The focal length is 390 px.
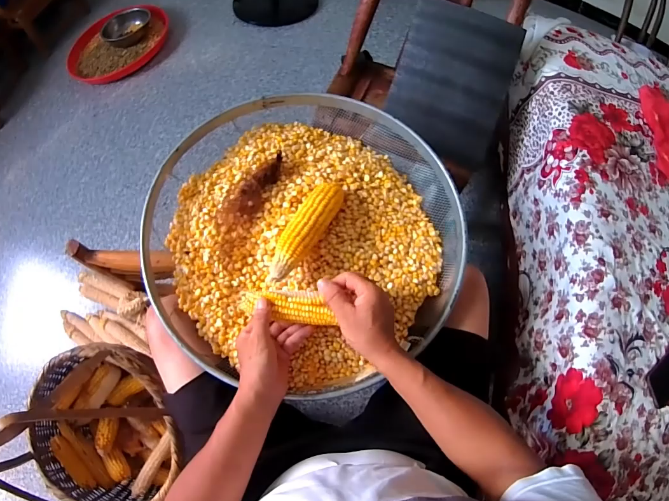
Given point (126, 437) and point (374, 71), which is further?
point (374, 71)

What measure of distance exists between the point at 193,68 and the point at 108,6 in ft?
2.771

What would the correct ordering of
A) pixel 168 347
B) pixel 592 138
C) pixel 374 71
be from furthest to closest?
pixel 374 71 > pixel 592 138 > pixel 168 347

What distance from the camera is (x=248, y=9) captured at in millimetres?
1411

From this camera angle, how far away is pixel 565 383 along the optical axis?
55.0 cm

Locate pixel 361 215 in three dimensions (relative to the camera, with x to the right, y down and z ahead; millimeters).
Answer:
(43, -58, 637)

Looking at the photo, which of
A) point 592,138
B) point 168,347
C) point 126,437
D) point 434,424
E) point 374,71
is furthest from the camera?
point 374,71

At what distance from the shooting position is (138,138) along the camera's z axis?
1.166 metres

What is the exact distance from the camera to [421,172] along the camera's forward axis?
2.175 ft

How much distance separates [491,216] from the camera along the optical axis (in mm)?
1113

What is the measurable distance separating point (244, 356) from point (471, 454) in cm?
30.4

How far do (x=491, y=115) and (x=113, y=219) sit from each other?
3.572ft

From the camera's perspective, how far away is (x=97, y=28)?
4.285 feet

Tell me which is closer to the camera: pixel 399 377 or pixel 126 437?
pixel 399 377

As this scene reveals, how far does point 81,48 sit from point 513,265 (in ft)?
6.036

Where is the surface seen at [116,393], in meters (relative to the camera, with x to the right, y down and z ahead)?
(-0.493, 0.331, 0.751)

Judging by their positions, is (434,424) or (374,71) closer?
(434,424)

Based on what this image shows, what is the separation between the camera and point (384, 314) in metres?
0.480

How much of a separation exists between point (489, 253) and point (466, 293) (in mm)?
526

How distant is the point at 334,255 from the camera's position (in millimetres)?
601

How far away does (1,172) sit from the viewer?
44.02 inches

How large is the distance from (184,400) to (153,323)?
0.434 feet

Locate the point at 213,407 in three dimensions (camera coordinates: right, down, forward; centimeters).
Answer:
(-17.4, 22.8, 51.6)
